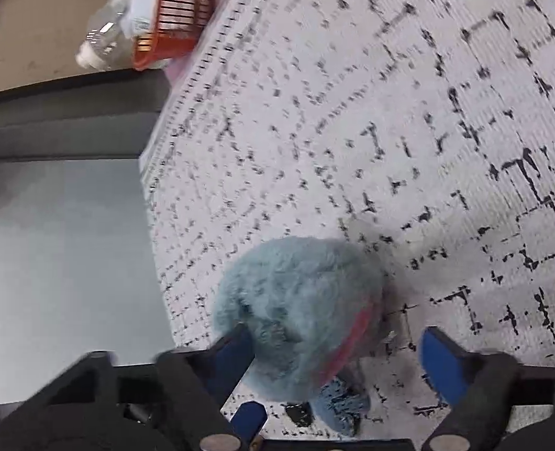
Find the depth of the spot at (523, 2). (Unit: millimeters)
About 128 mm.
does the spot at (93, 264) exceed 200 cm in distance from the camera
No.
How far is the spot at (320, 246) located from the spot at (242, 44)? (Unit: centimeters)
About 23.8 cm.
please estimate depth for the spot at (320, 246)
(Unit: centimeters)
About 19.0 cm.
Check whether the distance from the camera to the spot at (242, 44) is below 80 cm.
Yes.
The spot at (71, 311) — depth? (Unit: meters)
About 1.286 m.
